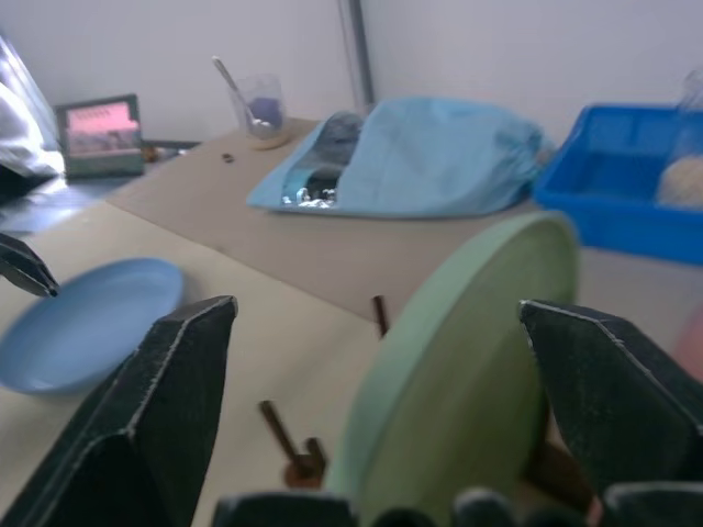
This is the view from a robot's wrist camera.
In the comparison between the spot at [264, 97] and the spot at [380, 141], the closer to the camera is the spot at [380, 141].
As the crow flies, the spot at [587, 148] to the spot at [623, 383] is 551 millimetres.
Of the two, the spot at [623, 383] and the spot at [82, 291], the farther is the spot at [82, 291].
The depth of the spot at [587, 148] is 530 millimetres.
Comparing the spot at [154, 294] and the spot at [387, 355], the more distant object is the spot at [154, 294].
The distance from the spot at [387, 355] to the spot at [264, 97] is 737 millimetres.
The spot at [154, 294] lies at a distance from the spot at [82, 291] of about 99 millimetres.
